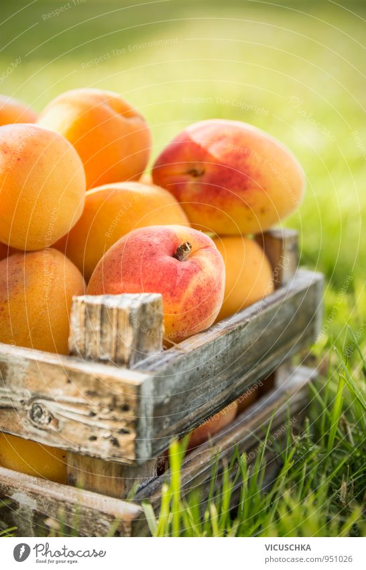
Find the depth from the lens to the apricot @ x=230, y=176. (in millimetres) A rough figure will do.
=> 361
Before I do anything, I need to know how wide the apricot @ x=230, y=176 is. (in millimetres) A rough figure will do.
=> 43
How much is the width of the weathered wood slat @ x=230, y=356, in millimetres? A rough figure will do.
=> 23
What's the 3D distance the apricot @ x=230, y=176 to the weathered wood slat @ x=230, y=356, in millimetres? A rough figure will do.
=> 70
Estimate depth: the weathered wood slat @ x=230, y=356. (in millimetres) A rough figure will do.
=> 334
